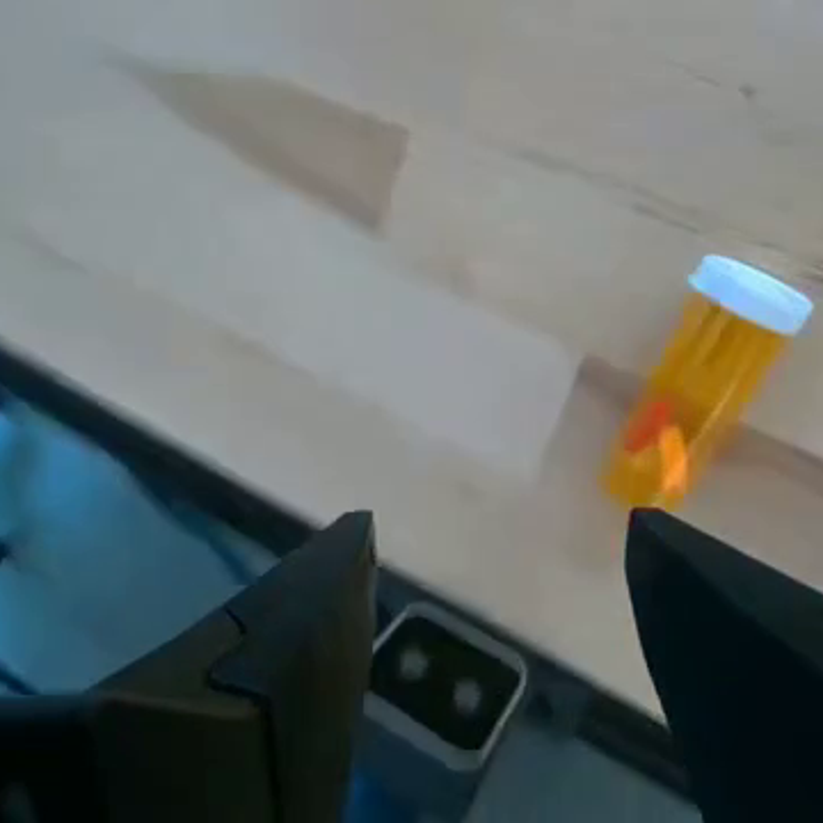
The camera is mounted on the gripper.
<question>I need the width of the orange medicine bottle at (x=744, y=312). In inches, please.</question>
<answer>about 0.9 inches</answer>
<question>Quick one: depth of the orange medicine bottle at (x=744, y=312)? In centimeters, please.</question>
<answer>about 17.1 centimeters</answer>
